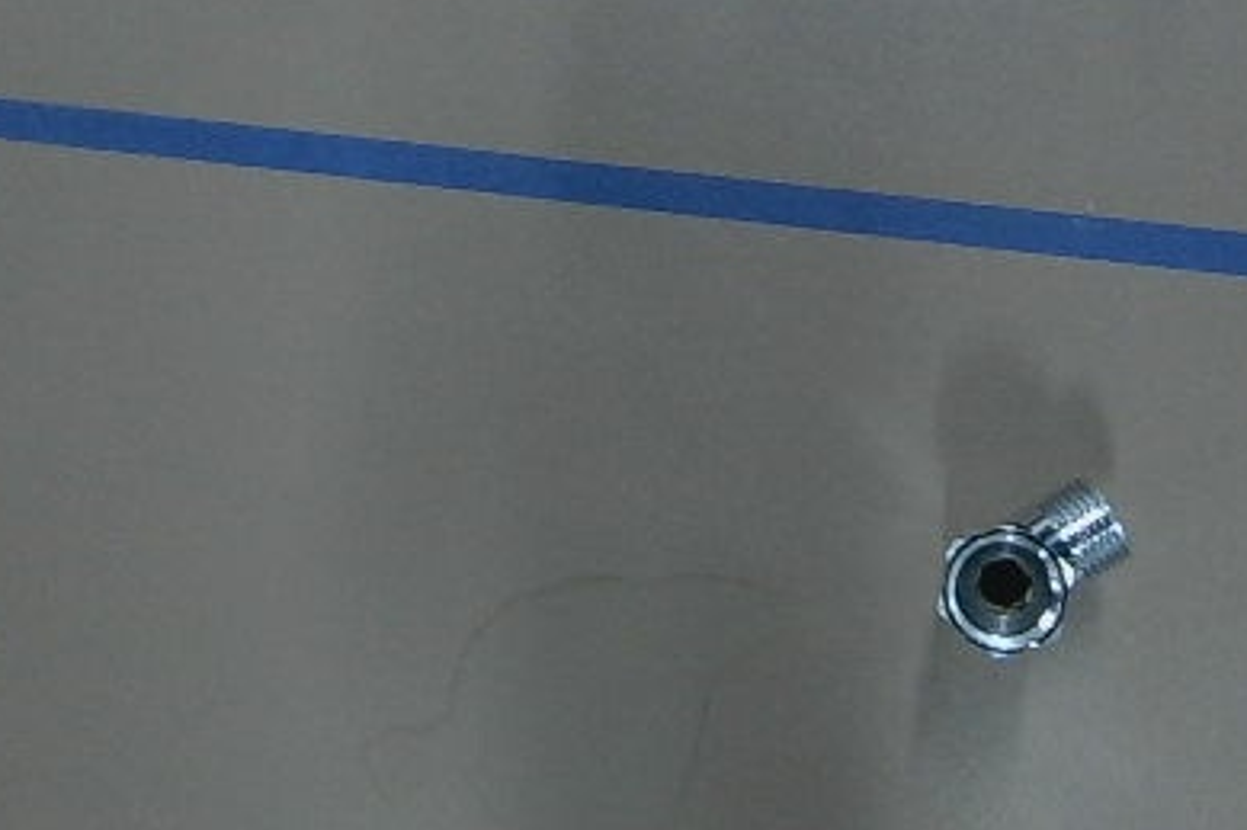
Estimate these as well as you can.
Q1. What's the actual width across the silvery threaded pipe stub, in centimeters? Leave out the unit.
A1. 2.2

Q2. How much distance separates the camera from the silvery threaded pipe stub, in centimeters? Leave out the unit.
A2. 30.2

